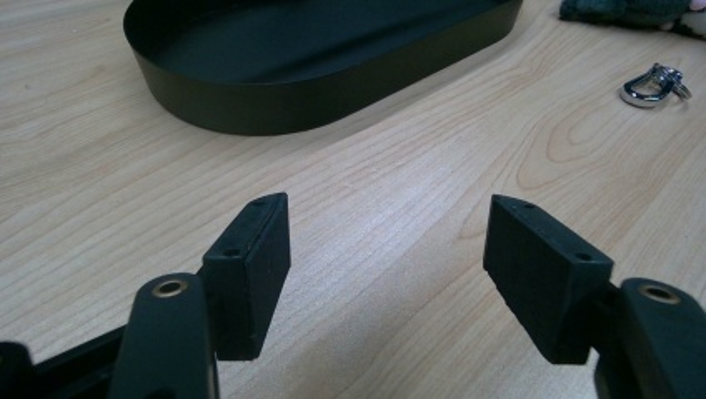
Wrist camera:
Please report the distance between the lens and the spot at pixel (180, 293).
6.4 centimeters.

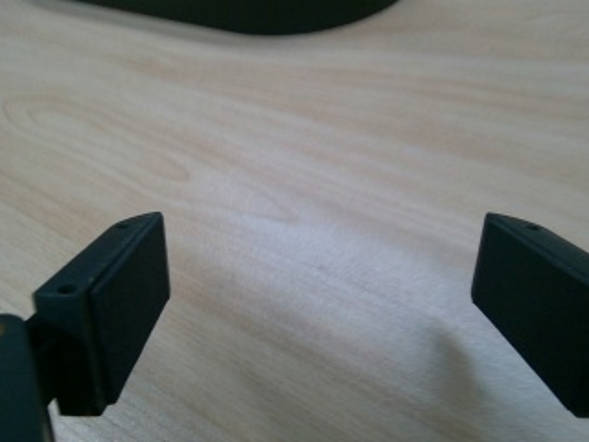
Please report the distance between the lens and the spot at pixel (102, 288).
6.6 centimeters.

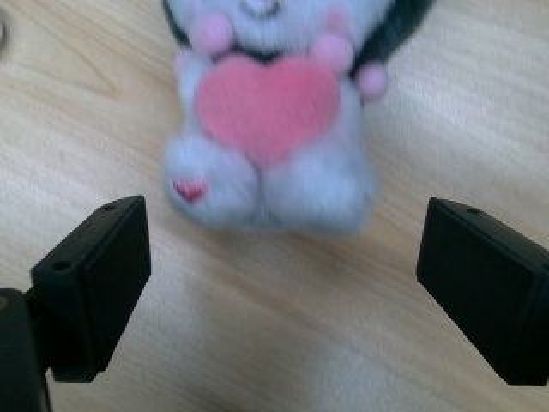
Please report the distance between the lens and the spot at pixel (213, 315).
13.3 centimeters.

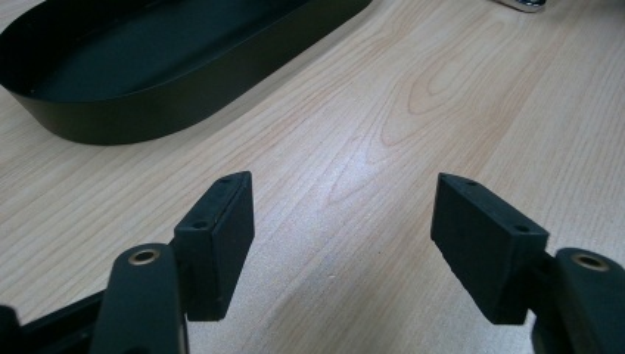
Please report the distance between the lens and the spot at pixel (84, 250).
13.9 centimeters.

